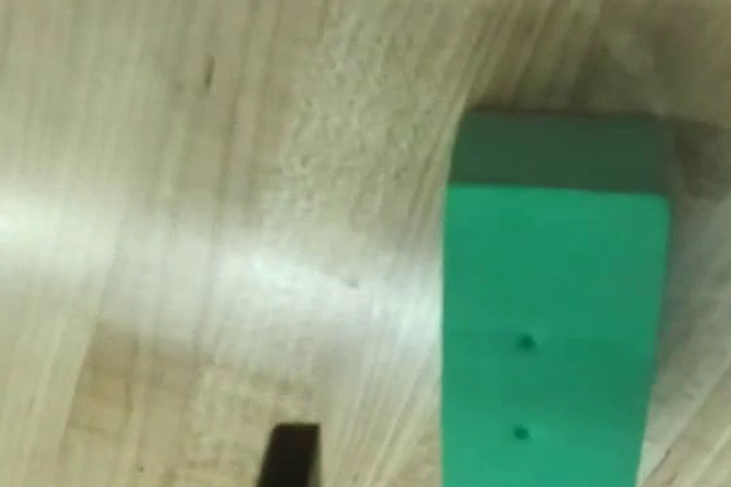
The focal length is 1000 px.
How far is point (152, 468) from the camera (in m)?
0.258
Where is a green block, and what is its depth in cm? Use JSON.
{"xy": [556, 205], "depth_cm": 16.5}
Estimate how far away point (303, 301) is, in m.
0.225
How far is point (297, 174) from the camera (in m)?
0.208
